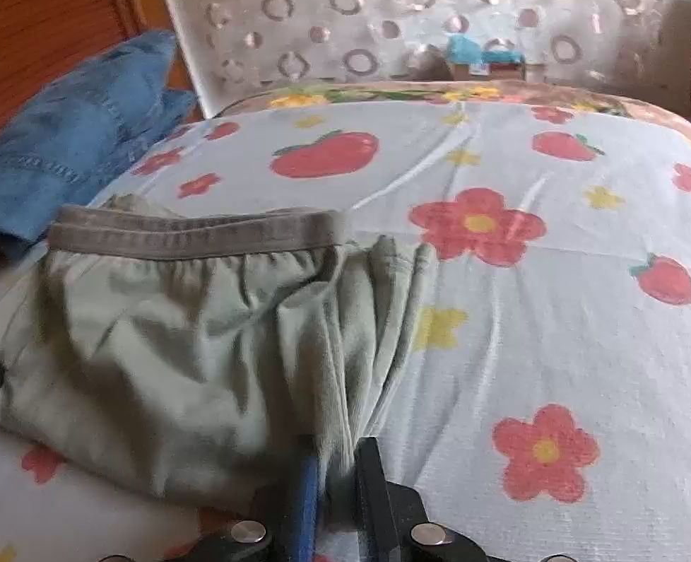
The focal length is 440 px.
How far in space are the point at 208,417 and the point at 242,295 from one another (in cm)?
5.0

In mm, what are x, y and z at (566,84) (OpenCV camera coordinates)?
(985, -914, 1640)

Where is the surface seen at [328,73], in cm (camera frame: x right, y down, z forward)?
(-7.7, -101.8, 196.1)

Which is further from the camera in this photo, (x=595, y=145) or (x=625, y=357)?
(x=595, y=145)

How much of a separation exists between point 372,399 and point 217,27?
7.517 feet

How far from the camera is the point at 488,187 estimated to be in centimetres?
23.4

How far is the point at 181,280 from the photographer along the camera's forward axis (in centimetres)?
17.0

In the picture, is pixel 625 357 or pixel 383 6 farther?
pixel 383 6

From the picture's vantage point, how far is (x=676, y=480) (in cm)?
9.6

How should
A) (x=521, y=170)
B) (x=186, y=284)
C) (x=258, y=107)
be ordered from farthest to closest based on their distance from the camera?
(x=258, y=107) → (x=521, y=170) → (x=186, y=284)

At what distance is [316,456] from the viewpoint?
0.353ft

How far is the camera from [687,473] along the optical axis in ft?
0.316

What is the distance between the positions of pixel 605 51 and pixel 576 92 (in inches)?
27.70

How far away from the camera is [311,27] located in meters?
1.804

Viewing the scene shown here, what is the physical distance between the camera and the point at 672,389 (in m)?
0.120

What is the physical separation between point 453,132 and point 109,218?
9.21 inches

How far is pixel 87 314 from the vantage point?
15.7 centimetres
